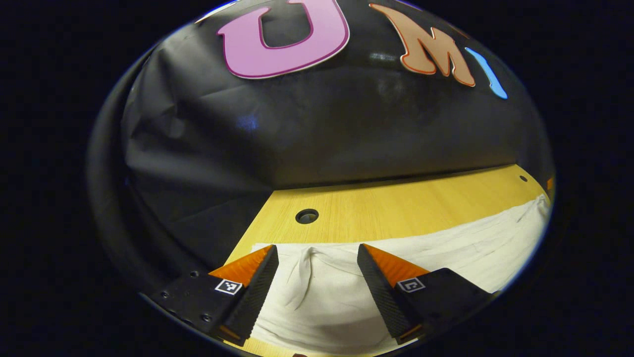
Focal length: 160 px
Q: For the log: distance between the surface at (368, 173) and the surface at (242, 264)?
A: 0.345 metres
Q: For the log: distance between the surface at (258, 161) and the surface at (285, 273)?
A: 0.292 metres
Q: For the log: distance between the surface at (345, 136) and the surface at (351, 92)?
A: 0.106 metres
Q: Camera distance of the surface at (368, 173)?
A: 0.375 metres
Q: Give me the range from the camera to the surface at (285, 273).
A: 0.200 metres
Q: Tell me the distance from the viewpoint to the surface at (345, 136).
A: 0.320 metres
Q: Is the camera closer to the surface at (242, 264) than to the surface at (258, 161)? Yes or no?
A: yes
